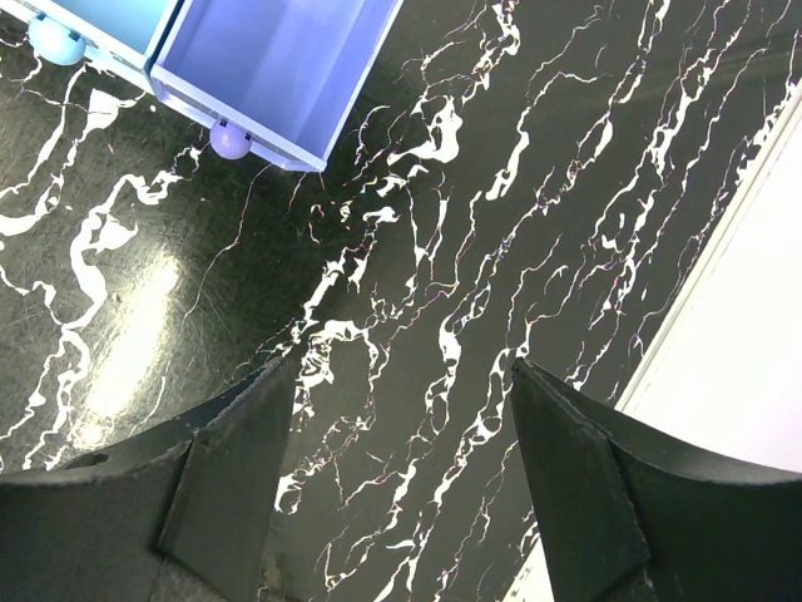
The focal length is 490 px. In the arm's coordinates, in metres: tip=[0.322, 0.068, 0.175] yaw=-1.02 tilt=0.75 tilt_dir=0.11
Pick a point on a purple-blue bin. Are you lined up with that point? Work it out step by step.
Purple-blue bin: pixel (268, 72)
Where the gripper would land if lowered straight down: (302, 288)
Error right in the image ≈ -0.014 m
Error up in the image ≈ 0.120 m
Image right, in the arm's axes = (cos(yaw), sin(yaw)) = (cos(-1.02), sin(-1.02)) = (0.523, -0.852)
Image up, in the arm's axes = (-sin(yaw), cos(yaw)) = (0.852, 0.523)
Move = error right · image right + error up · image up = -0.014 · (0.523, -0.852) + 0.120 · (0.852, 0.523) = (0.095, 0.075) m
Goal = tip + move = (0.322, 0.068) + (0.095, 0.075) = (0.417, 0.143) m
Distance to move = √(0.095² + 0.075²) = 0.121 m
Lined up (within 0.02 m)? 0.121 ≥ 0.02, so no
